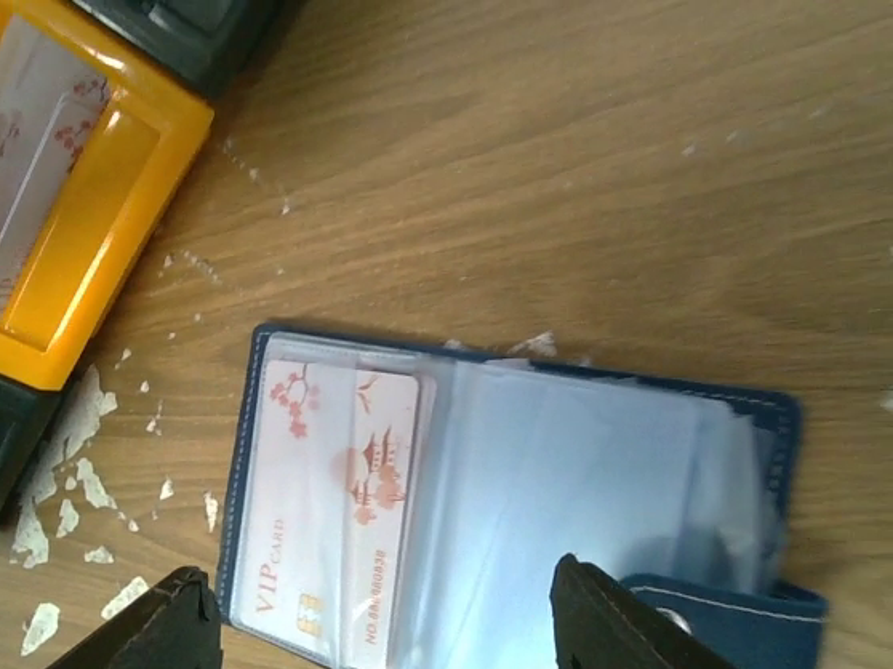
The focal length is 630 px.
Prompt: Should the TCP slide left or right to align with the card holder near [653, 476]?
Response: The card holder near [653, 476]? right.

Prompt: The card holder near [653, 476] — how far ahead of the fingertips along the approach axis?
Response: About 4.5 centimeters, forward only.

